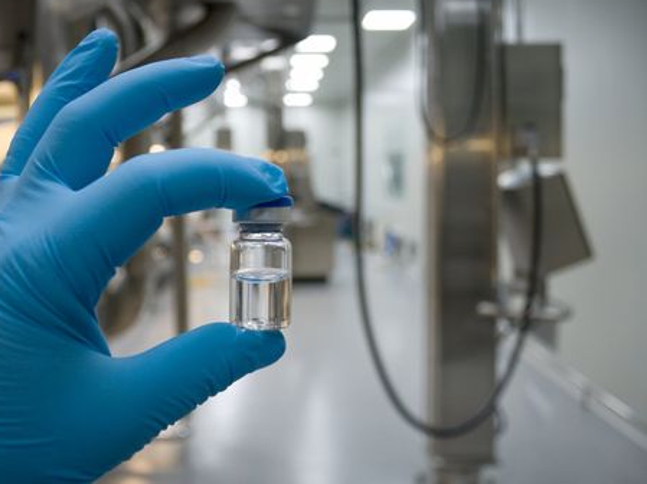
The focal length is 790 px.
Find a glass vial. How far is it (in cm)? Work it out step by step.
Location: (261, 268)
Endpoints: (257, 329), (265, 203)
Apparent span = sqrt((265 - 257)**2 + (329 - 203)**2) = 126 px
Actual span ~ 4.0 cm
Depth = focal length * actual span / apparent span = 790 * 4.0 / 126 = 25.1 cm
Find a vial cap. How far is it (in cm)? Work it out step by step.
Location: (265, 212)
Endpoints: (232, 218), (291, 206)
Apparent span = sqrt((291 - 232)**2 + (218 - 206)**2) = 60 px
Actual span ~ 1.9 cm
Depth = focal length * actual span / apparent span = 790 * 1.9 / 60 = 25.0 cm
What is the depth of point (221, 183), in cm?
23.9
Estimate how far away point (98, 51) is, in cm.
26.8
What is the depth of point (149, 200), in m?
0.24
